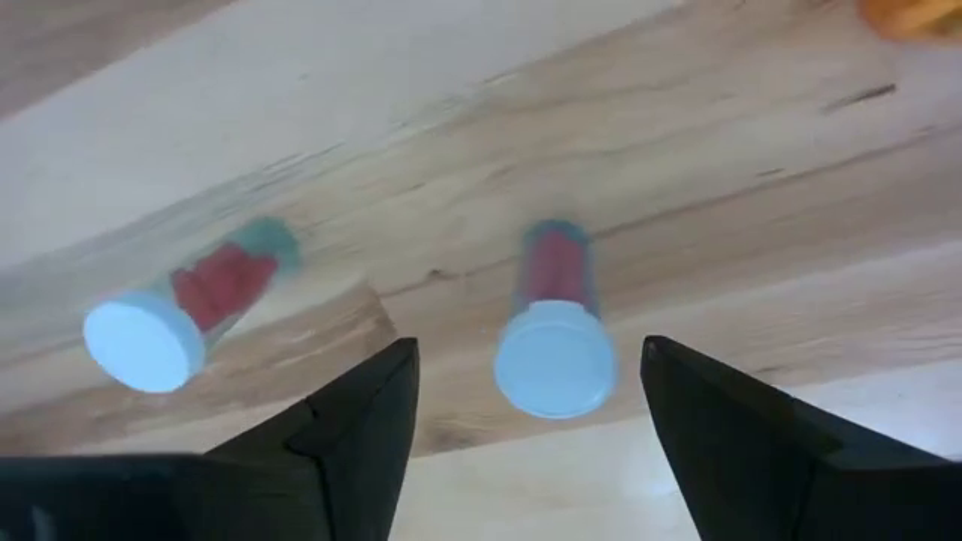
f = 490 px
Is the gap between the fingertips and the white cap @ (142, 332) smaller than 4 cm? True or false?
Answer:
False
